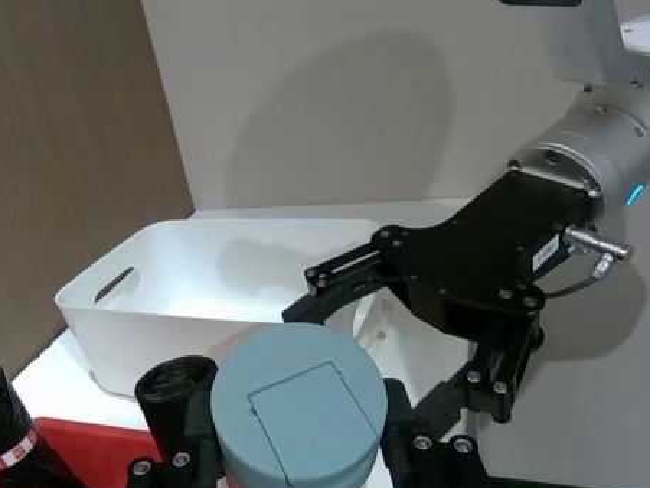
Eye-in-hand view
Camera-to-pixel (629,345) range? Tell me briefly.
I'd say 994 mm.
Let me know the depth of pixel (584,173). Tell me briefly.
Approximately 288 mm.
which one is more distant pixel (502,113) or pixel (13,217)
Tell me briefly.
Pixel (502,113), by depth.
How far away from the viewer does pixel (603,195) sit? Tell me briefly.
Depth: 285 mm.
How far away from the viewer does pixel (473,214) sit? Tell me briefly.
Roughly 285 mm from the viewpoint.
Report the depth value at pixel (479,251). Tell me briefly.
That's 262 mm.
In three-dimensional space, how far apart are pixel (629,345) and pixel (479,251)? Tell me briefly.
Straight line: 868 mm.
